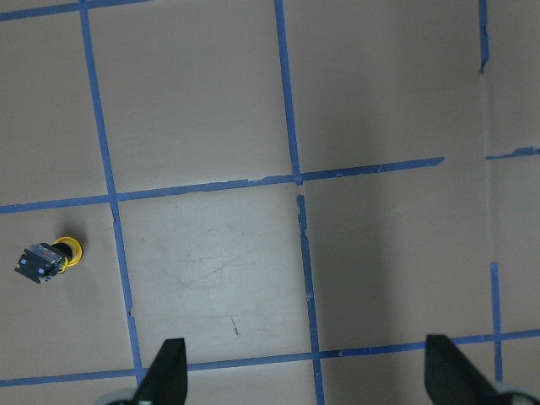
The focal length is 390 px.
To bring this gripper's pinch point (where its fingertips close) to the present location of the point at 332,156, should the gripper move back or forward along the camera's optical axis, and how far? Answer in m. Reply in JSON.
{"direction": "forward", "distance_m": 0.338}

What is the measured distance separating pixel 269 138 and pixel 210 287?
0.689 ft

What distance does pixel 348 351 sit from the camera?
0.525 metres

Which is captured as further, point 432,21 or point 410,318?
point 410,318

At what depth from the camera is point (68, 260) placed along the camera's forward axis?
19.11 inches

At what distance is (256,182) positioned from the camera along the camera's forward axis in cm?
50.3

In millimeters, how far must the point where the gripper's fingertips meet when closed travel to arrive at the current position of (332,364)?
407

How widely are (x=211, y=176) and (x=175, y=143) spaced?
6.2cm

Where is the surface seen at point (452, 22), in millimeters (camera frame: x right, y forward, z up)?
(220, 477, 222)

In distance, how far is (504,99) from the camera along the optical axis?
19.12 inches

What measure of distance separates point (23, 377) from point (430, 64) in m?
0.683

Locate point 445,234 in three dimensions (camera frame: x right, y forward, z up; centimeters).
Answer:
(22.4, 50.6, -4.0)

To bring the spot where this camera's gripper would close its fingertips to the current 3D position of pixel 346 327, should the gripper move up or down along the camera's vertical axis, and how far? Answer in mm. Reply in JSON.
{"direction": "down", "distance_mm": 108}

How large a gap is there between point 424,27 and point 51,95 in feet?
1.559

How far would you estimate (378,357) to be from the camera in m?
0.525

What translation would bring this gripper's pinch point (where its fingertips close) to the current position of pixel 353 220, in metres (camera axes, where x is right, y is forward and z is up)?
(0.093, 0.346, 0.036)

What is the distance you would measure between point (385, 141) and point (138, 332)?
0.411 meters

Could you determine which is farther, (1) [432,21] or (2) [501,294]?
(2) [501,294]

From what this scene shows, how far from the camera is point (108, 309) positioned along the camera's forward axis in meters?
0.526

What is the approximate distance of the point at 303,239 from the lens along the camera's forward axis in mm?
510

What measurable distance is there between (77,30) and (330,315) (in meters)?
0.487

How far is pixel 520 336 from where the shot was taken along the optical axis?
519 millimetres

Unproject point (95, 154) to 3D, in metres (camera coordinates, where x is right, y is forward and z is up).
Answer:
(-0.227, 0.504, 0.063)

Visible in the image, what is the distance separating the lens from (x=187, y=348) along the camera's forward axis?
1.737 feet
